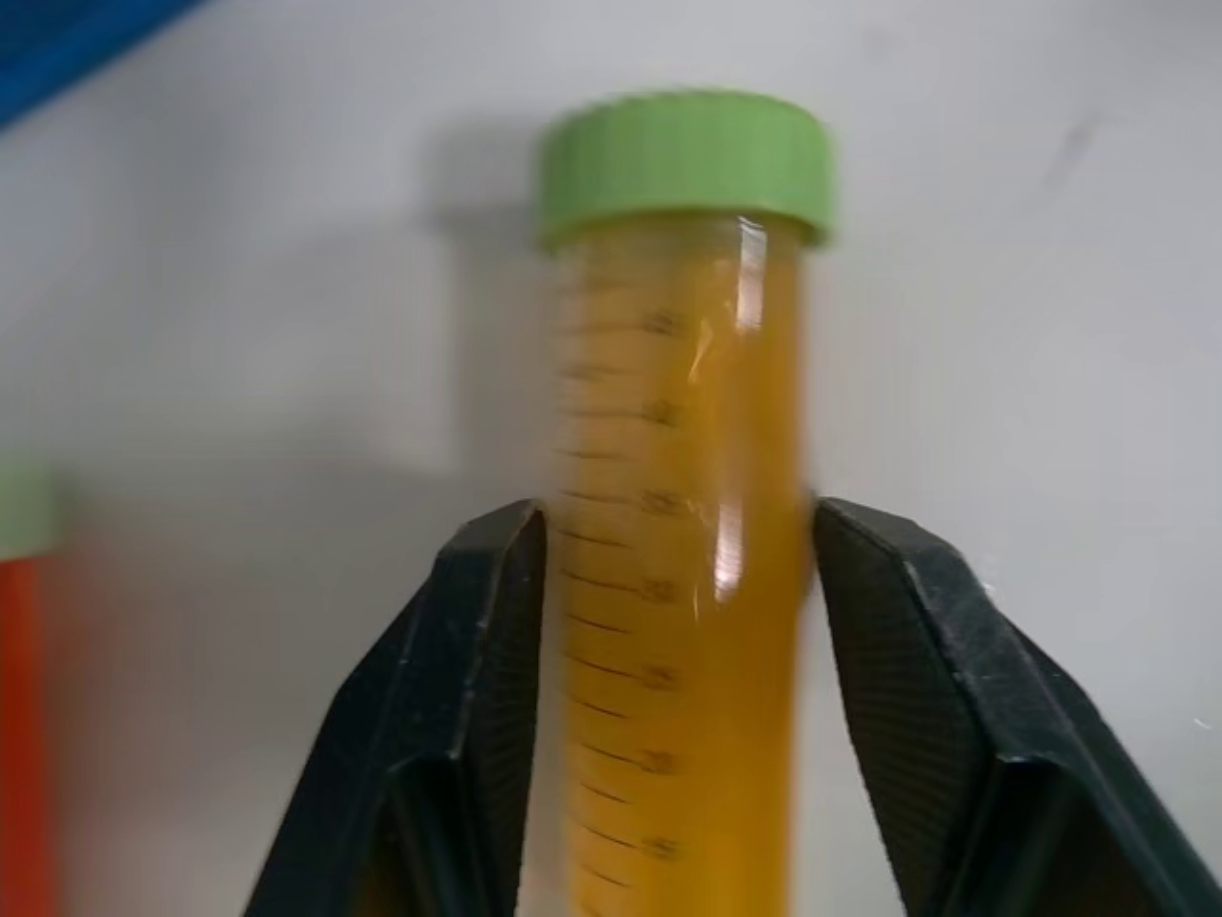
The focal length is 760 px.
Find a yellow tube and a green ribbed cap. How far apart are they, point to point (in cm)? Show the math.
Yellow tube: pixel (680, 507), depth ≈ 8.9 cm
Green ribbed cap: pixel (707, 148), depth ≈ 8.3 cm
Gap across the image ≈ 4.0 cm
Depth gap = 8.9 - 8.3 = 0.6 cm
Total distance = √(gap across the image² + depth gap²) = √(4.0² + 0.6²) = 4.0 cm
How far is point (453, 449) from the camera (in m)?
0.107
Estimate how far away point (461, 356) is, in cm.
10.7
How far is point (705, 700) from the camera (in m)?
0.090
